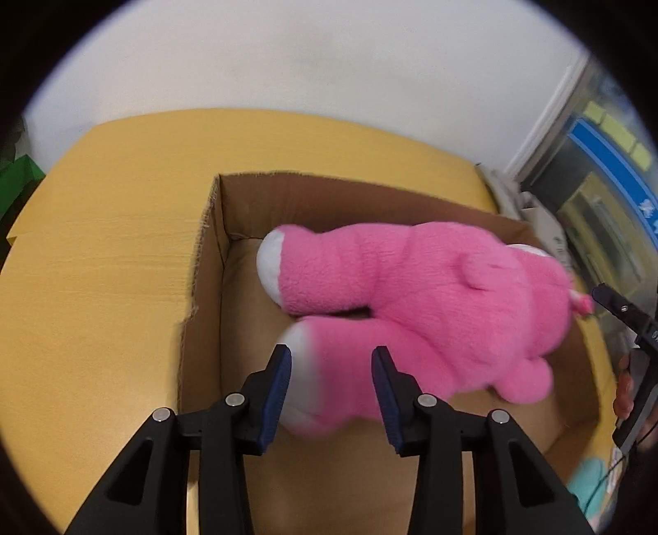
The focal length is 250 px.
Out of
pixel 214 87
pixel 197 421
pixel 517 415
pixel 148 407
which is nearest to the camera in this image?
pixel 197 421

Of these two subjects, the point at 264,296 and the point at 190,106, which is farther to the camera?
the point at 190,106

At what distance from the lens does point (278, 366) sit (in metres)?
0.100

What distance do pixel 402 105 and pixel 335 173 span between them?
34.8cm

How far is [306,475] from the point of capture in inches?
5.39

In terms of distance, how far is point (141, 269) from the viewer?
0.619ft

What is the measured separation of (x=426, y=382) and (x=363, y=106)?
0.594 meters

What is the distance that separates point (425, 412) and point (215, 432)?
6.5 cm

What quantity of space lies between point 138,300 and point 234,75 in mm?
497

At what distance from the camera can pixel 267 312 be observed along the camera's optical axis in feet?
0.652

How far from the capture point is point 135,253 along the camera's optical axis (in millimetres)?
195

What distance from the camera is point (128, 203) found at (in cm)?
22.2

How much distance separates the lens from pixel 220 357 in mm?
170

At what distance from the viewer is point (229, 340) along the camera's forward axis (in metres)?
0.178

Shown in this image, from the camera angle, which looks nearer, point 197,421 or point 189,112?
point 197,421

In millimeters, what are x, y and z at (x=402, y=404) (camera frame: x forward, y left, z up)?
(77, -24, -41)

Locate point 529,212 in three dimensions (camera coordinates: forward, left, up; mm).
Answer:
(425, -453, 164)

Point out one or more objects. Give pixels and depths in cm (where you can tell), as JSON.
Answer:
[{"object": "pink plush toy", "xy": [432, 296]}, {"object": "cardboard box", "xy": [214, 264], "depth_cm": 17.7}]
